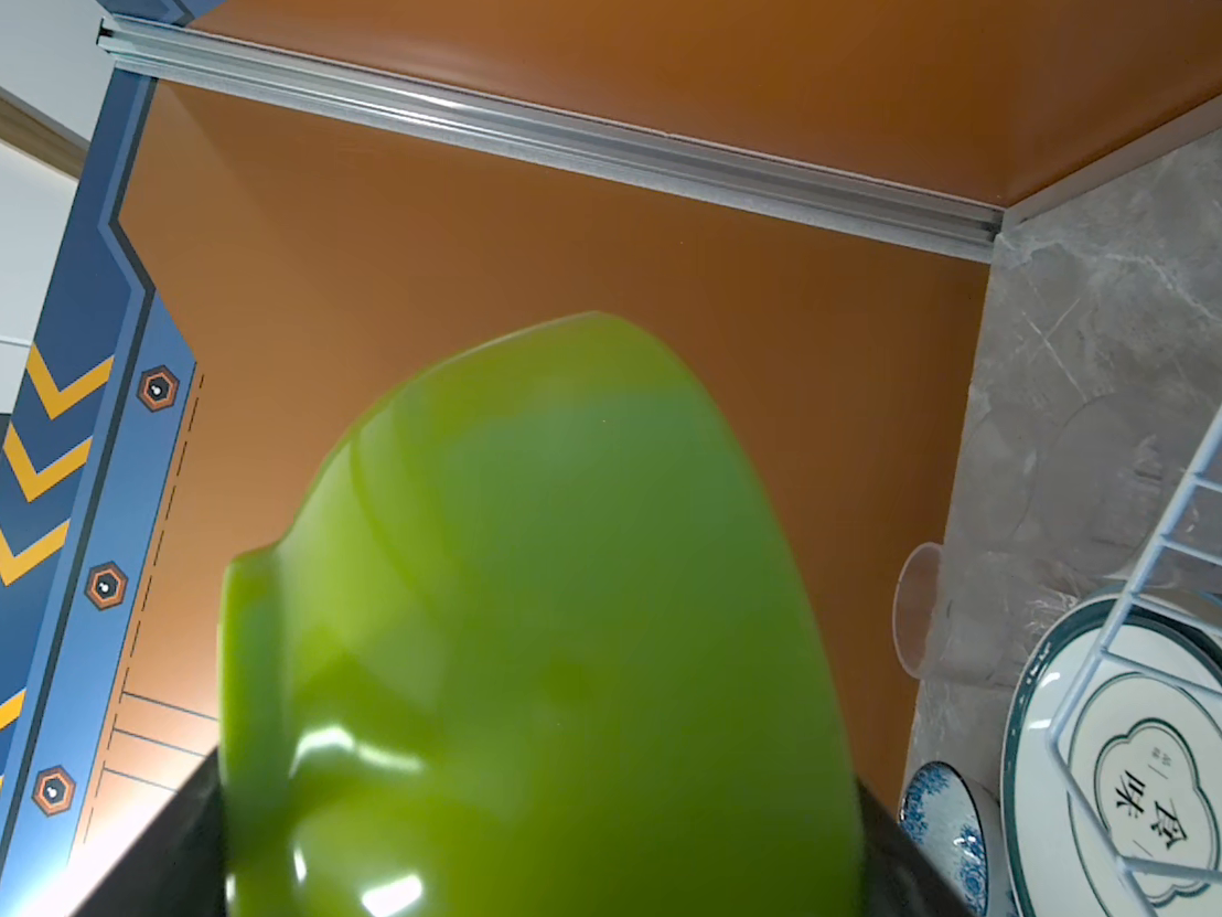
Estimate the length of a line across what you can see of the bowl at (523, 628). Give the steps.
Real span ~ 6.6 cm
Opposite edges: (221, 674), (831, 674)
Span in pixels = 831 - 221 = 610 px
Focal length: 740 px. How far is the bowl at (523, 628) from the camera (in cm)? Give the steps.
Depth = focal length * real span / span in pixels = 740 * 6.6 / 610 = 8.0 cm
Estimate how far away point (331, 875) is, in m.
0.077
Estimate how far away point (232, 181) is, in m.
0.810
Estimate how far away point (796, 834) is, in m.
0.072
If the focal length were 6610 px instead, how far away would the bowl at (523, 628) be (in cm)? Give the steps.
Depth = focal length * real span / span in pixels = 6610 * 6.6 / 610 = 71.5 cm
